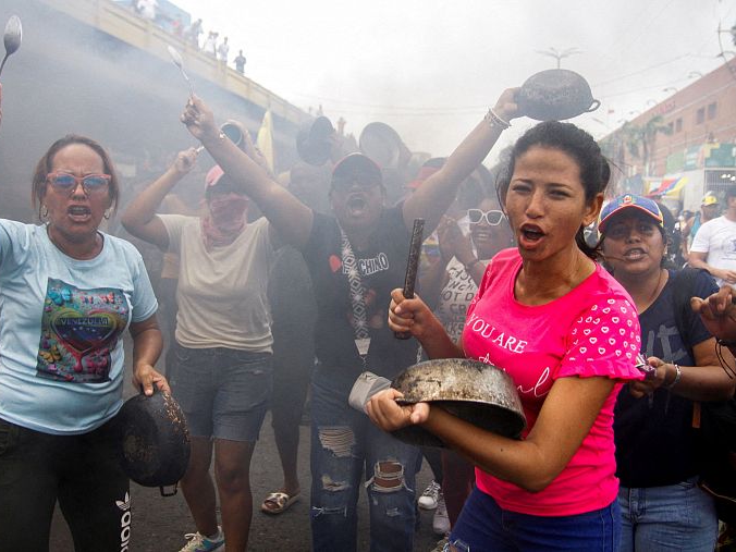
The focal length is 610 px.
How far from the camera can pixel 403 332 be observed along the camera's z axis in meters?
2.01

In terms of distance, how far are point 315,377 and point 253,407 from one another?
47 centimetres

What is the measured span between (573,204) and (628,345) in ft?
1.31

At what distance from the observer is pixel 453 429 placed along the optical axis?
1469 millimetres

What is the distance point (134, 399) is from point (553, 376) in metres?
1.63

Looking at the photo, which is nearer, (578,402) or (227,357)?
(578,402)

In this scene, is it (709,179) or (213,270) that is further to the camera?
(709,179)

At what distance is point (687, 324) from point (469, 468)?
5.28 feet

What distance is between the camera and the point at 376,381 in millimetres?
2736

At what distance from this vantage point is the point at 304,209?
3.14 metres

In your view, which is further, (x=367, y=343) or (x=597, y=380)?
(x=367, y=343)

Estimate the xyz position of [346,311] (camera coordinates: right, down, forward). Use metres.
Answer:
(-0.11, 0.18, 3.10)

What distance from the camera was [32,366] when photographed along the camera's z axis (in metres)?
2.20

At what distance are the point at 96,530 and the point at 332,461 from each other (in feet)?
3.56

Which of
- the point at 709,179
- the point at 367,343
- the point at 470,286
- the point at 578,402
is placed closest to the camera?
the point at 578,402

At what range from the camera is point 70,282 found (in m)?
2.32

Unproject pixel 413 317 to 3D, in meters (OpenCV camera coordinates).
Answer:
(0.14, 0.13, 1.99)

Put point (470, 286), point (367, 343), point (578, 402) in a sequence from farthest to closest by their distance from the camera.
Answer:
point (470, 286), point (367, 343), point (578, 402)

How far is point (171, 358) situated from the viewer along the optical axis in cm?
427

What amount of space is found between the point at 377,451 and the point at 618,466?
106cm

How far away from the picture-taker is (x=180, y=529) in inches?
148

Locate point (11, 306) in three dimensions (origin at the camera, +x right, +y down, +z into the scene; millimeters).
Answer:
(-1361, 116, 2233)

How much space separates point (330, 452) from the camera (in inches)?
116
